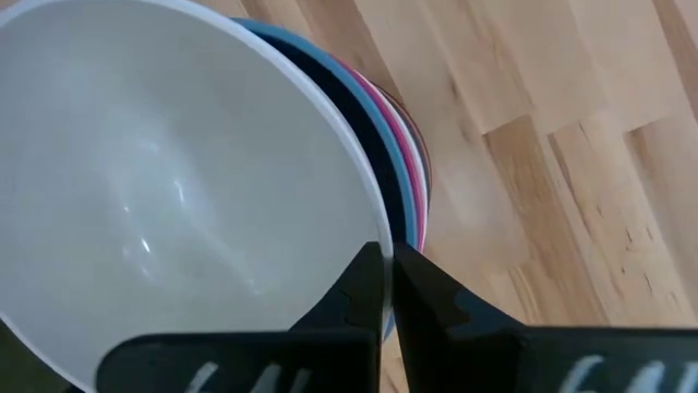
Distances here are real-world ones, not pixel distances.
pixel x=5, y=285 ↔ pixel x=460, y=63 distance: 29.3cm
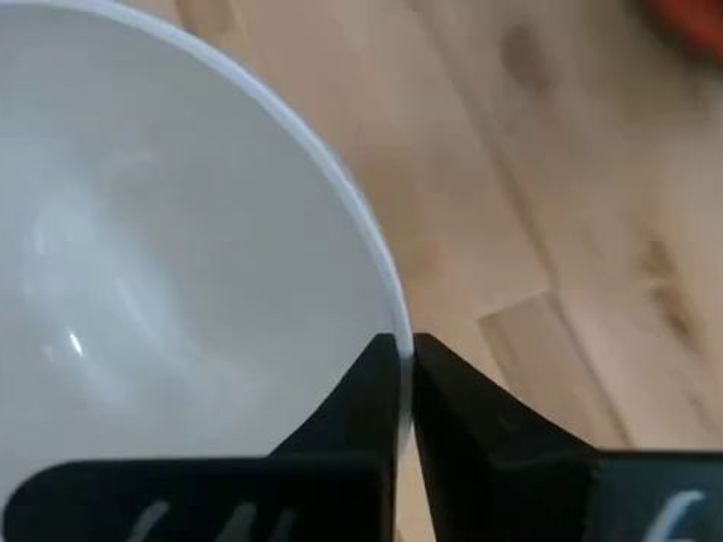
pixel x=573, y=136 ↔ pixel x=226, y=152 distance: 15.9cm
